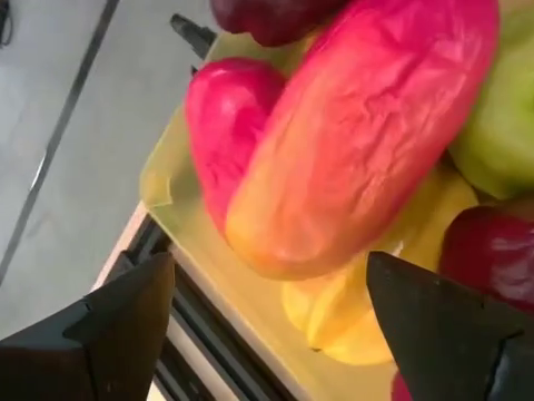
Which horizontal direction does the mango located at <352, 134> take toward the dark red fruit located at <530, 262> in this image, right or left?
right
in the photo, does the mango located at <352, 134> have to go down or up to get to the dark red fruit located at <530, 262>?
down
